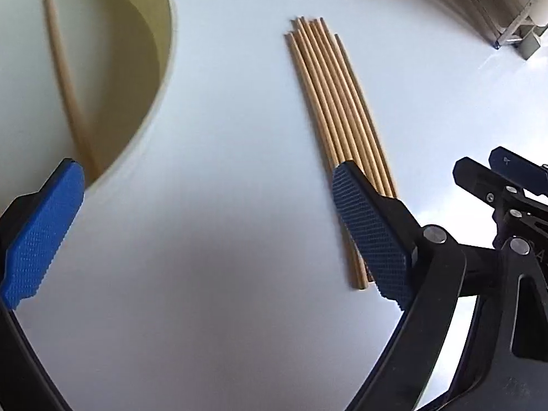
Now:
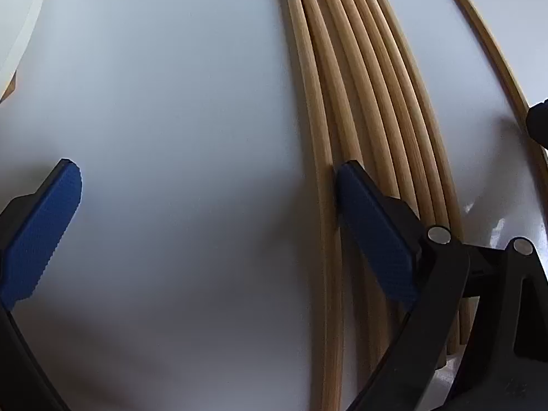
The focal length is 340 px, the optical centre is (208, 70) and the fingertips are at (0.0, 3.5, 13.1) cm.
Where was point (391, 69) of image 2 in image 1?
[363, 132]
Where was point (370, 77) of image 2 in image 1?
[349, 141]
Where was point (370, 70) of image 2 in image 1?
[348, 137]
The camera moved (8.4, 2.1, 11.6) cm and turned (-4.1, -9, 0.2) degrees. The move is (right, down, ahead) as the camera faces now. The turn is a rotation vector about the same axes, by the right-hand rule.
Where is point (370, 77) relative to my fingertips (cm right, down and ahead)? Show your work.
Same point in image 1: (349, 141)
Lens distortion: too large to triangulate
Depth ≈ 13.6 cm
Right of the camera ≈ 7.0 cm
Down from the camera ≈ 0.3 cm
From the fingertips = (right, down, depth) - fingertips = (7.0, 0.3, 13.6) - (0.0, 3.5, 13.1) = (7.0, -3.2, 0.5) cm
If I closed now, would that point be between the fingertips? no
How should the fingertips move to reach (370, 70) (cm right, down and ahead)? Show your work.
Same point in image 1: (348, 137)
Lens distortion: too large to triangulate
Depth ≈ 13.7 cm
Right of the camera ≈ 7.1 cm
Down from the camera ≈ 0.0 cm
From the fingertips = (right, down, depth) - fingertips = (7.1, 0.0, 13.7) - (0.0, 3.5, 13.1) = (7.1, -3.5, 0.6) cm
If I closed now, would that point be between the fingertips? no
